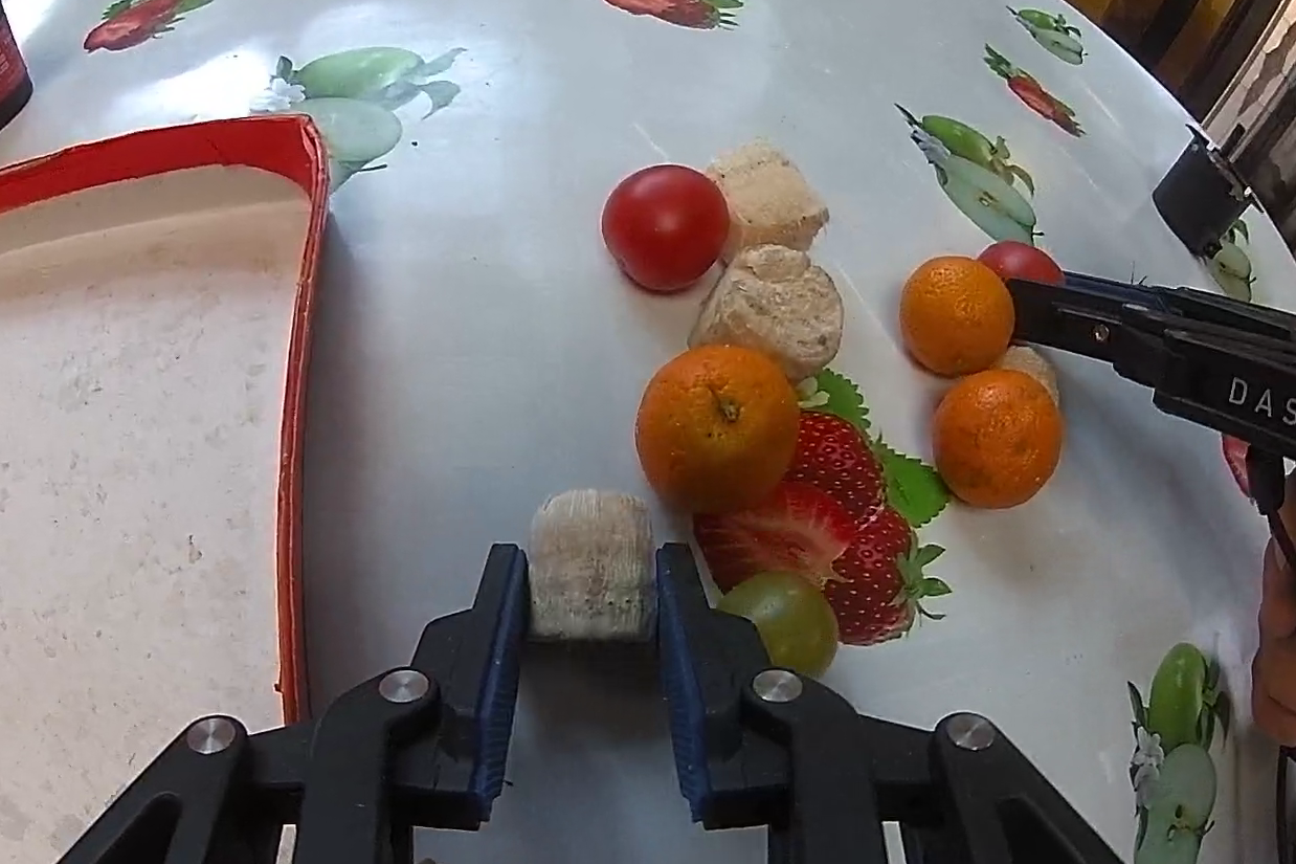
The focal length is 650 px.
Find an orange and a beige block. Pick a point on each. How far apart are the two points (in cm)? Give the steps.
Orange: pixel (718, 427), depth ≈ 12.2 cm
Beige block: pixel (590, 563), depth ≈ 11.1 cm
Offset across the image ≈ 3.4 cm
Depth offset = 12.2 - 11.1 = 1.1 cm
Straight-line distance = sqrt(offset across the image^2 + depth offset^2) = sqrt(3.4^2 + 1.1^2) = 3.6 cm
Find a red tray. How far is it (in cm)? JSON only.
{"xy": [300, 359], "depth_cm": 11.6}
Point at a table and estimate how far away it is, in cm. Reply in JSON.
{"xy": [515, 56], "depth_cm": 22.5}
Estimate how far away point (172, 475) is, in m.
0.12
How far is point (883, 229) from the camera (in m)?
0.20
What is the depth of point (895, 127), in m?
0.24
